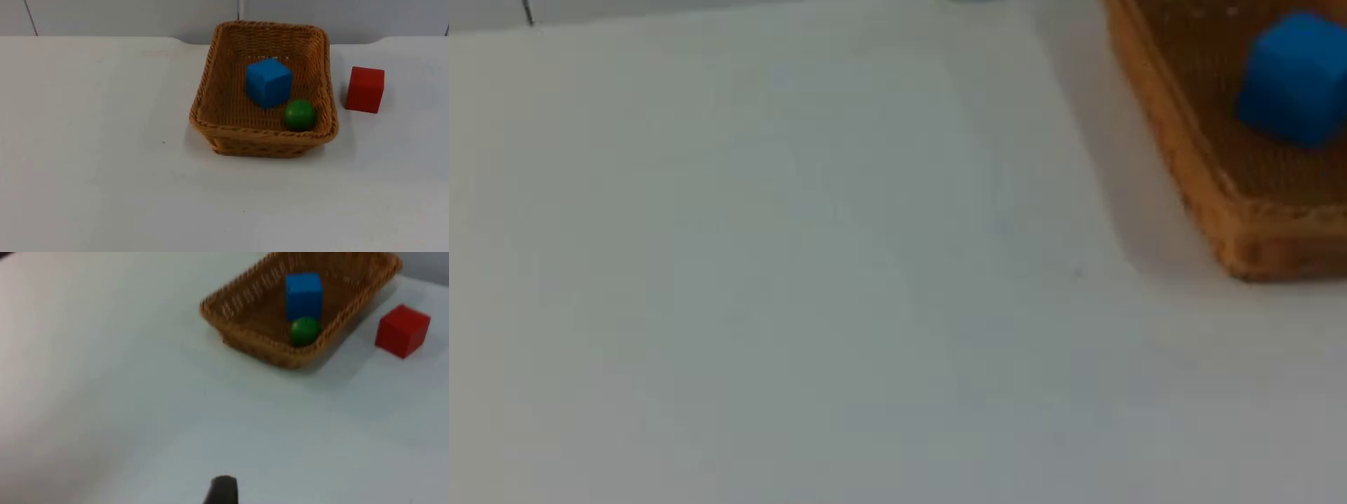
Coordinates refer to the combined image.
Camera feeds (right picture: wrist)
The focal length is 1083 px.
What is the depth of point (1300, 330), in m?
0.538
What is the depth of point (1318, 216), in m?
0.502
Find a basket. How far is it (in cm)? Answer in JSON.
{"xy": [1170, 104], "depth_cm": 57.6}
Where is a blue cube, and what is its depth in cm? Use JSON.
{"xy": [1307, 78], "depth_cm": 58.9}
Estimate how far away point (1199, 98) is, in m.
0.657
